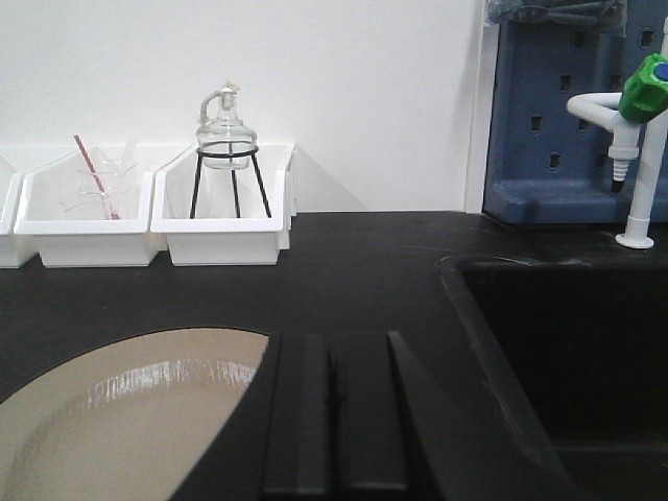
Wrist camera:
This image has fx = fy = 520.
Prompt: Tell me the distance from the camera to the point at 235,28. (in cm) Number only.
Response: 74.4

Prompt: Camera distance of the point at 647,399? (in cm) Number only.
Response: 68.7

Prompt: If I'm looking through this camera, how far away is the point at 461,152? (in cm) Number only.
Response: 80.4

Prompt: Depth of the point at 307,192 from the viewer? (in cm) Number only.
Response: 82.9

Prompt: how far past the point at 72,288 is the point at 143,100, depth-wise
(in cm) Number only.
Response: 19.1

Prompt: Looking at this photo, what's the depth of the point at 303,204? (in cm) Number only.
Response: 83.6

Prompt: Estimate the distance that separates the point at 72,288 and the point at 235,28. (in cm) Number only.
Response: 41.8

